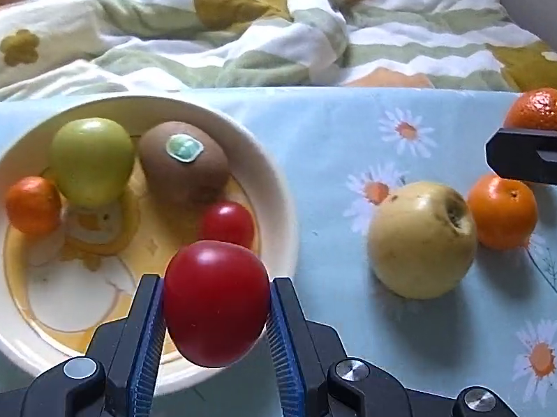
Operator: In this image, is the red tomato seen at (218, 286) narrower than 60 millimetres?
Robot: Yes
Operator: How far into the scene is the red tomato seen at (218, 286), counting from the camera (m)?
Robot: Approx. 0.107 metres
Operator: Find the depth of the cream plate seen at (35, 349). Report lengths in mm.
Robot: Approx. 204 millimetres
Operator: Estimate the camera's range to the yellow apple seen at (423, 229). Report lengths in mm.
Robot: Approx. 218 millimetres
